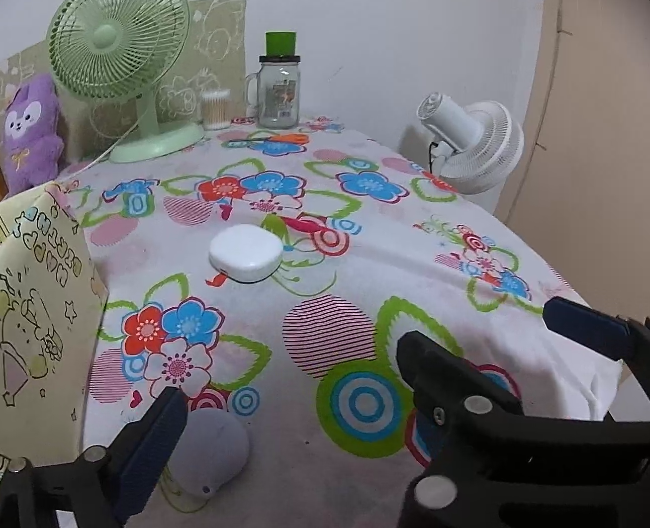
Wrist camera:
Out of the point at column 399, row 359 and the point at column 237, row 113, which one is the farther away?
the point at column 237, row 113
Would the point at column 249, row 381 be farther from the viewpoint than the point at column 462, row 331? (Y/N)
N
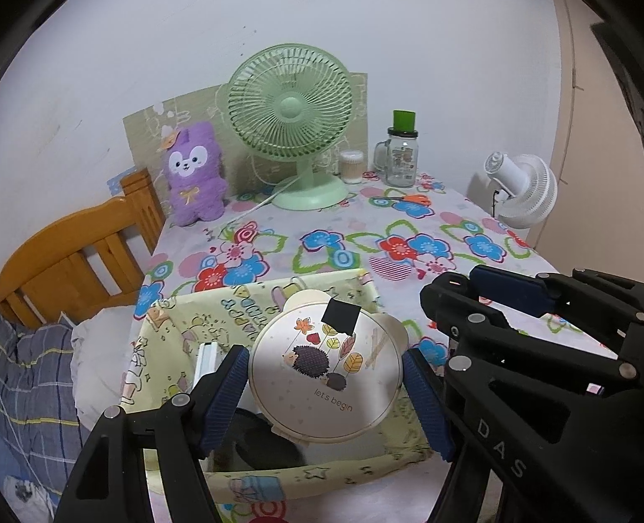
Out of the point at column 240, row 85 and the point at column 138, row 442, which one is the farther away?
the point at column 240, row 85
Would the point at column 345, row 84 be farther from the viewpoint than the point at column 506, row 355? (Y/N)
Y
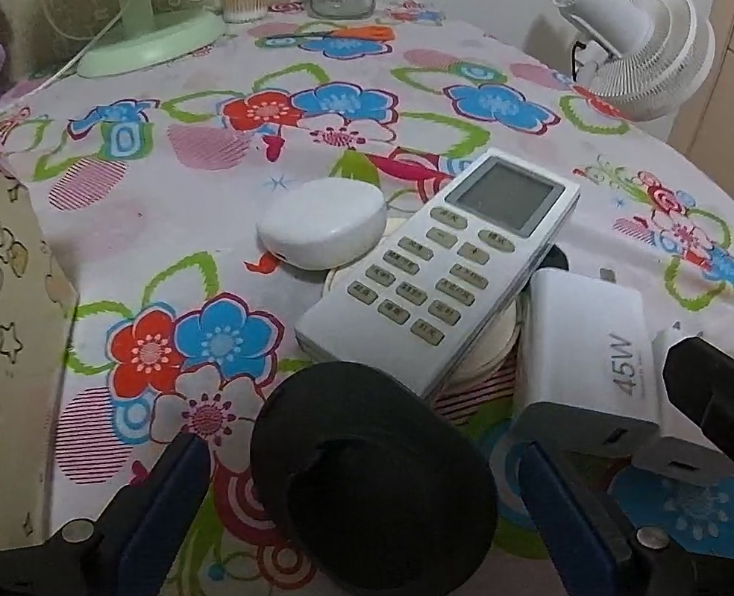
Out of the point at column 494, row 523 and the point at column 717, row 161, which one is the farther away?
the point at column 717, row 161
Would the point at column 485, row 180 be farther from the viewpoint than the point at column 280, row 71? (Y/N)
N
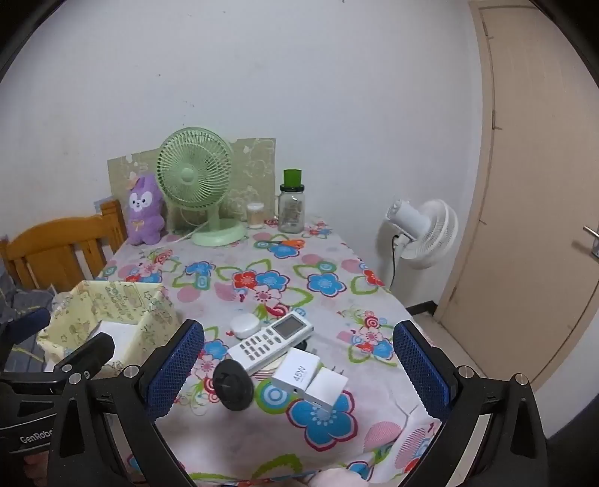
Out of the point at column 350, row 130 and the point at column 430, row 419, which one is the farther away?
the point at column 350, row 130
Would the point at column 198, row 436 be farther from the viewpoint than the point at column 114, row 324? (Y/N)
N
